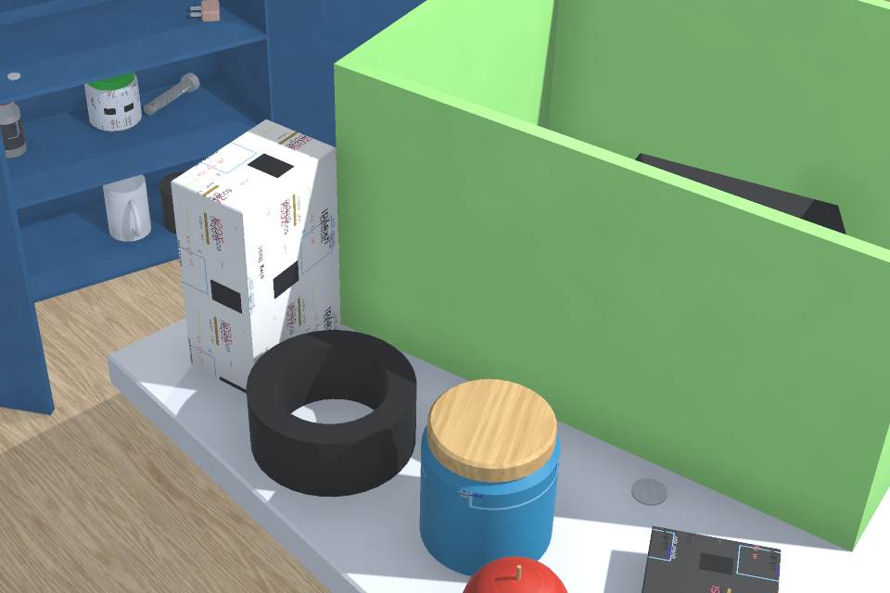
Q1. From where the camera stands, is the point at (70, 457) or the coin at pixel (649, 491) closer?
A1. coin at pixel (649, 491)

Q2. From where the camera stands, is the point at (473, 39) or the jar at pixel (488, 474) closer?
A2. jar at pixel (488, 474)

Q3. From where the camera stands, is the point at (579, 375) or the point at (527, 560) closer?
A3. point at (527, 560)

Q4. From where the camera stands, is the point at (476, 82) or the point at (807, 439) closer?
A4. point at (807, 439)

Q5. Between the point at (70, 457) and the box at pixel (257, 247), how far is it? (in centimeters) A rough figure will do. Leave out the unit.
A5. 131

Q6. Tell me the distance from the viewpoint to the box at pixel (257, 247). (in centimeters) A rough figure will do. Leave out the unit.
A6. 95

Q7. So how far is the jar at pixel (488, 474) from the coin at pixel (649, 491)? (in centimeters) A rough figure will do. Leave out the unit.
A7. 16

